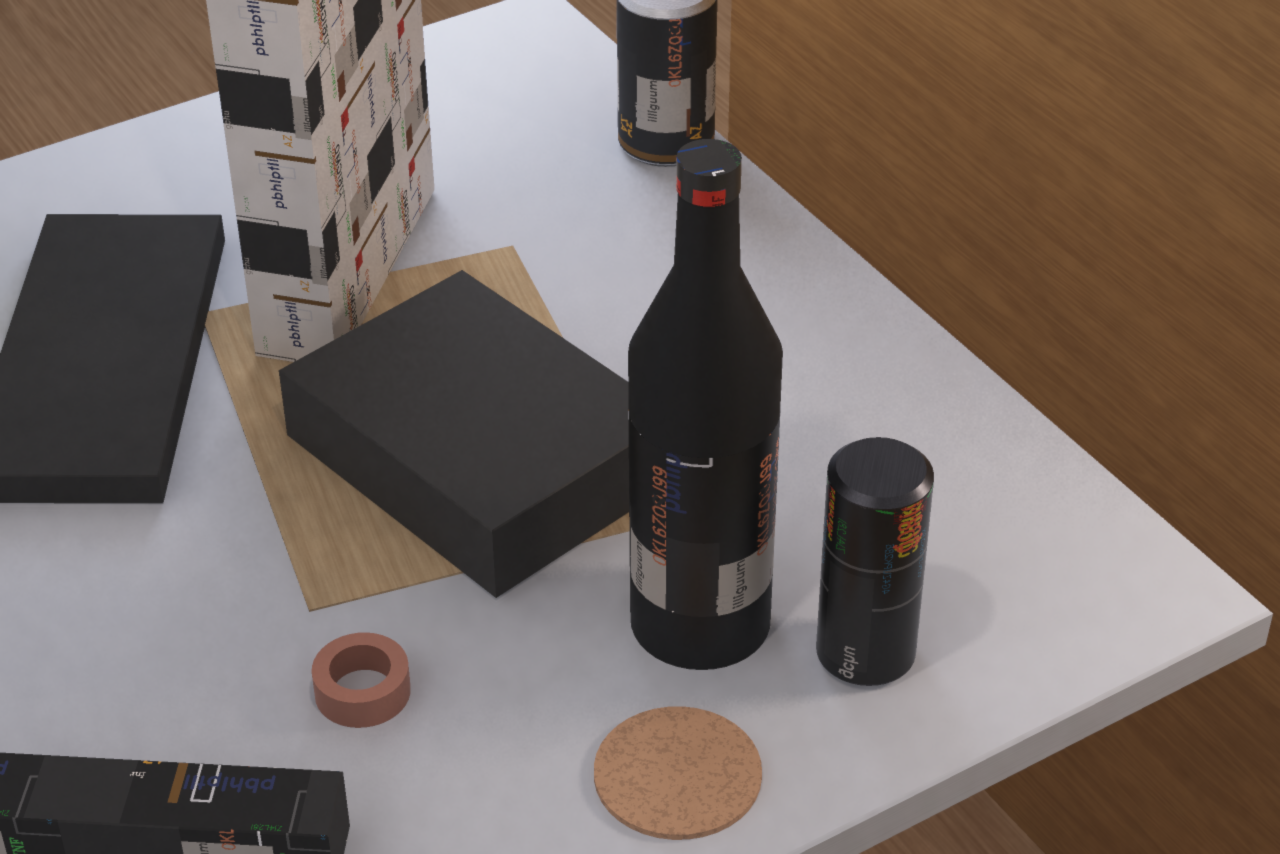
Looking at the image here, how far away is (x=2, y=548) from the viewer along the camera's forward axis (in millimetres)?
1345

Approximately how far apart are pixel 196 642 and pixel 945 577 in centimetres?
40.9

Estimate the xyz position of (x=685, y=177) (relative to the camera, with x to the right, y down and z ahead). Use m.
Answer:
(0.021, -0.114, 1.100)

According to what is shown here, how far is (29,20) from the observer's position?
9.745 ft

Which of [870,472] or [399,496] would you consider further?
[399,496]

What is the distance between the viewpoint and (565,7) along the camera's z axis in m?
1.781

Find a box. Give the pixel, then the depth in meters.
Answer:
[469, 429], 1.340 meters

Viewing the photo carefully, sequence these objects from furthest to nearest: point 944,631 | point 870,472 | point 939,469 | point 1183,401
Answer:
point 1183,401 > point 939,469 > point 944,631 > point 870,472

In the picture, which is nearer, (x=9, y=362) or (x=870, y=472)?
(x=870, y=472)

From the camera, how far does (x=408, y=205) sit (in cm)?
155.0

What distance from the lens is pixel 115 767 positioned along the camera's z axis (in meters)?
1.167

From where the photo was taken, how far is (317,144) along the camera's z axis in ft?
4.466

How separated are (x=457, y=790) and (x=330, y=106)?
1.342ft

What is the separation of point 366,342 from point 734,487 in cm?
30.3

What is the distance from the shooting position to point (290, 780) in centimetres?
116.1

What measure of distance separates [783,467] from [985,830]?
70.9 cm

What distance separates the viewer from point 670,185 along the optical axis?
160.8 cm

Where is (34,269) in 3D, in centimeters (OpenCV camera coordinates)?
(-37.9, -9.8, 150.4)
